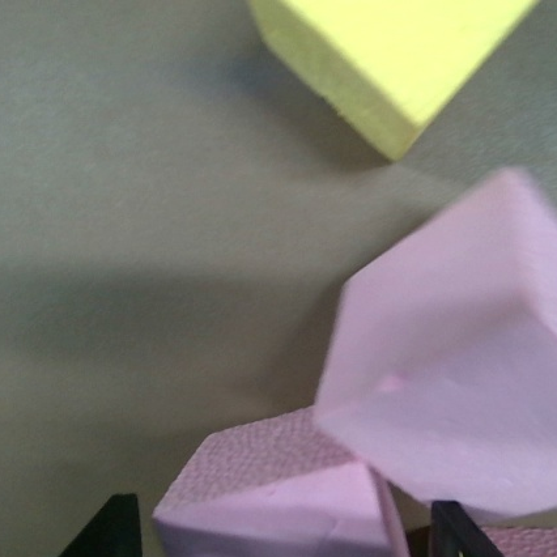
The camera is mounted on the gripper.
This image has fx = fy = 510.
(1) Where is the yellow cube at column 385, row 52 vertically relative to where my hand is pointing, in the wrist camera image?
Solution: 12.3 centimeters up in the wrist view.
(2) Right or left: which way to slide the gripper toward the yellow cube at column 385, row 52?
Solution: Right, I think.
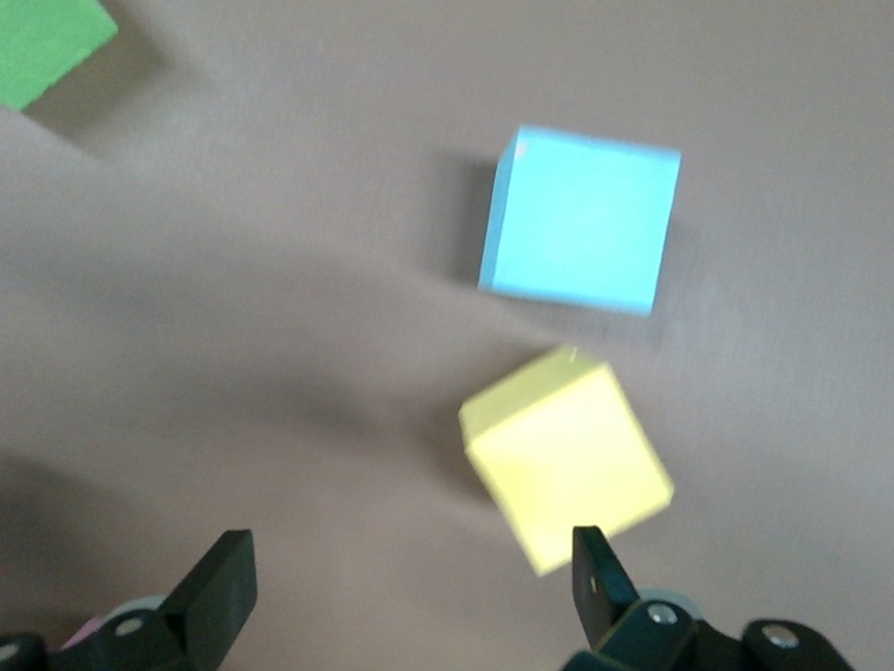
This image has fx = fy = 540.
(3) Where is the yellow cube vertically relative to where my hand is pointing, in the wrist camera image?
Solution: 1.0 centimeters up in the wrist view.
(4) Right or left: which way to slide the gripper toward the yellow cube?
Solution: Right, I think.
